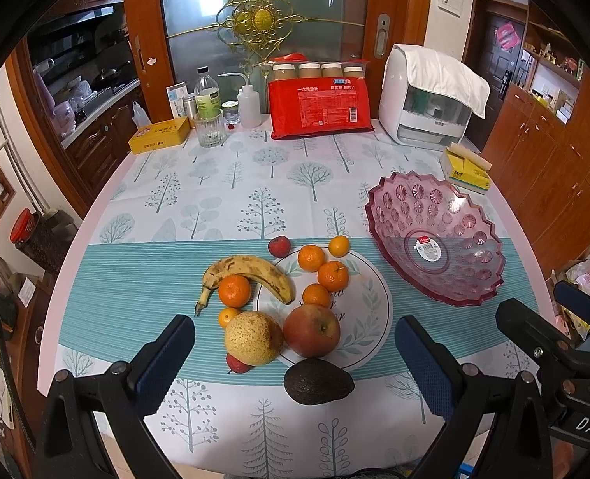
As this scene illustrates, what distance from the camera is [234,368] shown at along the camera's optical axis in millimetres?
249

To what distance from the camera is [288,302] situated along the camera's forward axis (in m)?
0.318

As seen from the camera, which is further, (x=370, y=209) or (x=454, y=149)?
(x=454, y=149)

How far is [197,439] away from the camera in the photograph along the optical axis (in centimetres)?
20.6

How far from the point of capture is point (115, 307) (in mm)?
308

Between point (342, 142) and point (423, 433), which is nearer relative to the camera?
point (423, 433)

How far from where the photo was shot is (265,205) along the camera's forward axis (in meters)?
0.443

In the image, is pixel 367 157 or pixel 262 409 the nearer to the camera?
pixel 262 409

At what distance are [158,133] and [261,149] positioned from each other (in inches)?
12.75

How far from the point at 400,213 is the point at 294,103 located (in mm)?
363

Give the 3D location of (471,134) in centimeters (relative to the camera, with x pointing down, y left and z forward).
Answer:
(-138.5, -228.2, 224.5)

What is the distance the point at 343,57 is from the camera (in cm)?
59.0

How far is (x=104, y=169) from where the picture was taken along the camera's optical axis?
1.177 meters

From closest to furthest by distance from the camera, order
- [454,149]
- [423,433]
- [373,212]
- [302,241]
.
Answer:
[423,433]
[373,212]
[302,241]
[454,149]

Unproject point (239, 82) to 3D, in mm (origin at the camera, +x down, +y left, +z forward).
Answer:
(-458, 158, 571)

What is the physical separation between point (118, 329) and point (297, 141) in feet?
1.894

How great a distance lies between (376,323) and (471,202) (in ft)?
1.033

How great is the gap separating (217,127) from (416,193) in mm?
501

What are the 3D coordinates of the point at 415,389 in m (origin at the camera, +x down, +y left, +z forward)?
(0.203, -0.166, 0.250)

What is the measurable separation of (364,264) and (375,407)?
0.717ft

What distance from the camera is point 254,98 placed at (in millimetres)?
573

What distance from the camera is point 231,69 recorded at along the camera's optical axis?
0.595 metres

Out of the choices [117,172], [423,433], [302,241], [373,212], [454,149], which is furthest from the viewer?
[117,172]
